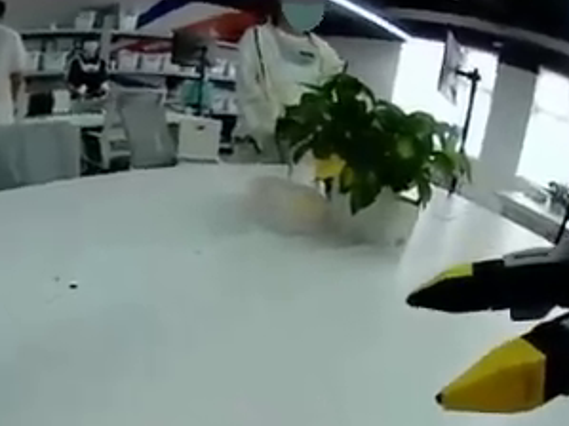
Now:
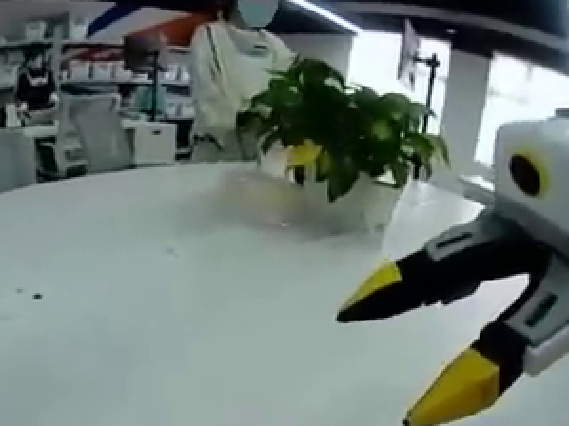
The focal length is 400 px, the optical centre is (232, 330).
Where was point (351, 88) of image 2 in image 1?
[382, 104]
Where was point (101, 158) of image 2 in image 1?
[145, 152]
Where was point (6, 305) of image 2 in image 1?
[44, 290]
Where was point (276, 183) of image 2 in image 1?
[305, 192]
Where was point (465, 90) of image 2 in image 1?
[509, 105]
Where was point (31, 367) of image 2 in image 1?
[62, 346]
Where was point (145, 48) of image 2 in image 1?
[194, 42]
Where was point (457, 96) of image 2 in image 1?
[501, 110]
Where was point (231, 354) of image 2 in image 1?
[237, 349]
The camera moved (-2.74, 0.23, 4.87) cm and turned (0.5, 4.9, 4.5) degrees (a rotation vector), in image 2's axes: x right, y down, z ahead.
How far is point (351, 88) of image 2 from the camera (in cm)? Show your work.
Match in image 1: (382, 104)
Lens distortion: too large to triangulate
Depth by eye ~ 60.5 cm
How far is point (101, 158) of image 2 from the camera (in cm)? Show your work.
Match in image 1: (145, 152)
Lens distortion: too large to triangulate
Depth by eye ~ 248.1 cm
